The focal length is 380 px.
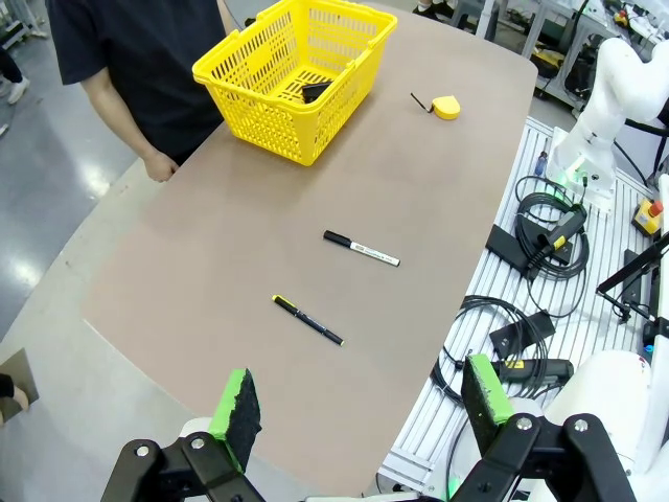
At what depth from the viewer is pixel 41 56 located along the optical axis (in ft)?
8.341

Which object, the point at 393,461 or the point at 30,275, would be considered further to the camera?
the point at 30,275

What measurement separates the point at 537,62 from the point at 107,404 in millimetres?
2992

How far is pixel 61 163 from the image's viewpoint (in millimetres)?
1889

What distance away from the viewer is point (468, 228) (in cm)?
66.2

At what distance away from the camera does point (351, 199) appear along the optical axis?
68.6 centimetres

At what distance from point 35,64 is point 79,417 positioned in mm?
3342

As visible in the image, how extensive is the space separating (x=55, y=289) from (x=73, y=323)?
0.791ft

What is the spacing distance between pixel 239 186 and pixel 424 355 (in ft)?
1.470

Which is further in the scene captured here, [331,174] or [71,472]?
[71,472]

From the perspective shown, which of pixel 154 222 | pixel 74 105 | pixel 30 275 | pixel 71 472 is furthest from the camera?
pixel 74 105

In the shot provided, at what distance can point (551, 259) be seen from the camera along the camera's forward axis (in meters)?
0.787

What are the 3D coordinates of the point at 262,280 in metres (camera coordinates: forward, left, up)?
(0.616, 0.115, -0.041)

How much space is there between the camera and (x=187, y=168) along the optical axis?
71.7 cm

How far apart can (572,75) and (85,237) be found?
294.9 cm

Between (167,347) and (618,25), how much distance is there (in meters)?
2.562

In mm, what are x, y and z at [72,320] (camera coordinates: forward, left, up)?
(1466, 1218, -304)

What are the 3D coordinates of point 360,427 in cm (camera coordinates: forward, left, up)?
(51.7, -4.0, -25.1)

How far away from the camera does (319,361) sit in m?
0.560

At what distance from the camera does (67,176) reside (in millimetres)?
1841

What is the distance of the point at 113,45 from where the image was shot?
0.618 meters

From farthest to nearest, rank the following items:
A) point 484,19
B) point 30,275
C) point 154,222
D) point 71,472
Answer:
point 484,19 → point 30,275 → point 71,472 → point 154,222

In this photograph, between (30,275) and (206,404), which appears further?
(30,275)
